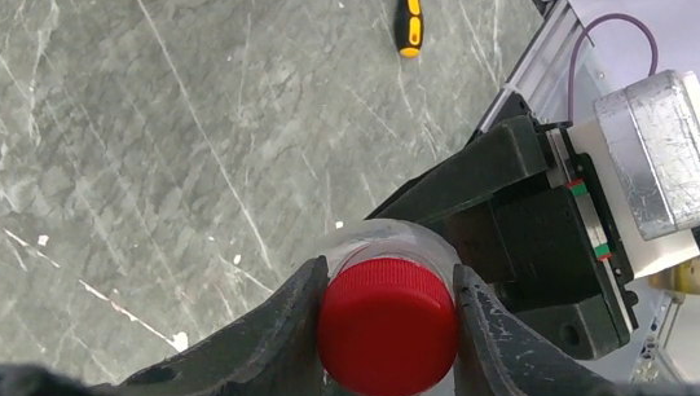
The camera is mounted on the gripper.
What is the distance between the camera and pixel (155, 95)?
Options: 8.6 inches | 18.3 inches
18.3 inches
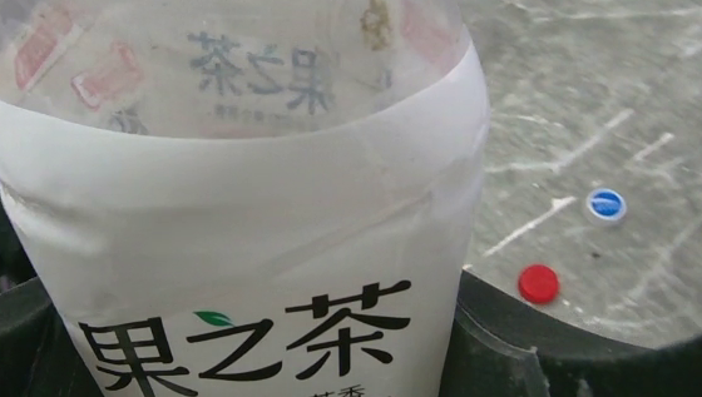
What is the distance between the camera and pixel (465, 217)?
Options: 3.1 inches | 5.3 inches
3.1 inches
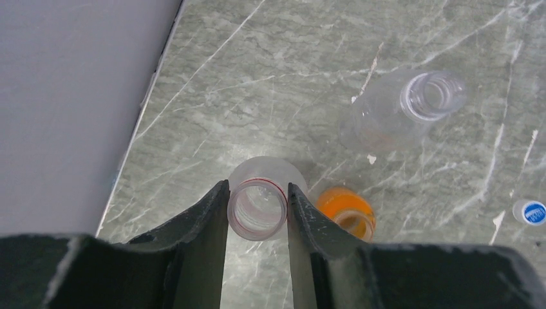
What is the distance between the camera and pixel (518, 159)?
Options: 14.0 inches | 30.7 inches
14.0 inches
